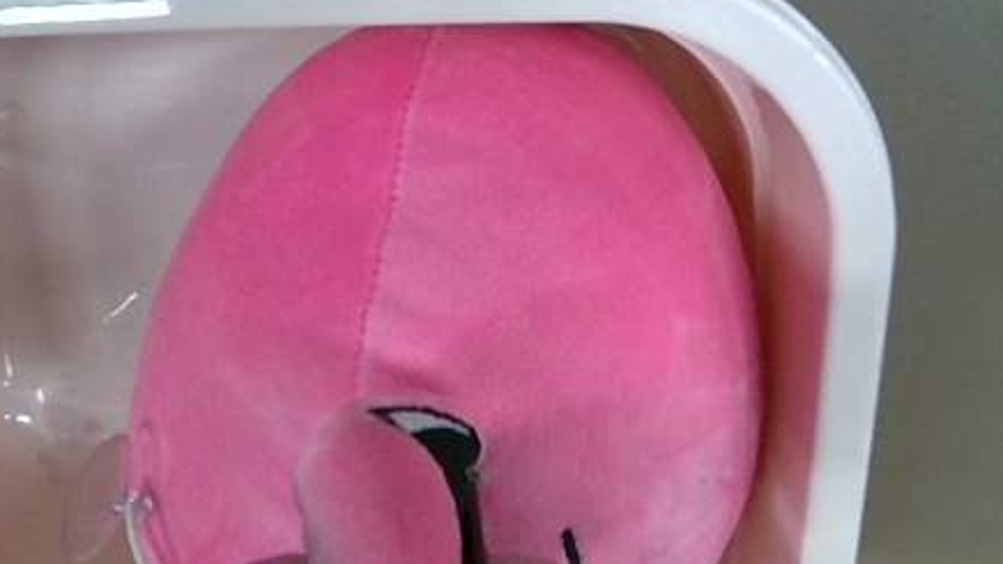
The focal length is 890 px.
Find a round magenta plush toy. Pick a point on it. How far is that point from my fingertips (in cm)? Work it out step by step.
Where the fingertips would meet: pixel (412, 517), depth ≈ 16.4 cm
Round magenta plush toy: pixel (468, 229), depth ≈ 16.5 cm
Forward = object depth − fingertip depth = 16.5 − 16.4 = 0.1 cm
Right of the fingertips ≈ 1.0 cm
Down from the fingertips ≈ -5.3 cm
Distance = √(forward² + right² + down²) = √(0.1² + 1.0² + (-5.3)²) = 5.4 cm
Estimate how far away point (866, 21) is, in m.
0.290
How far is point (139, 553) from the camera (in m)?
0.182
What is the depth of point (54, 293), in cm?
35.5
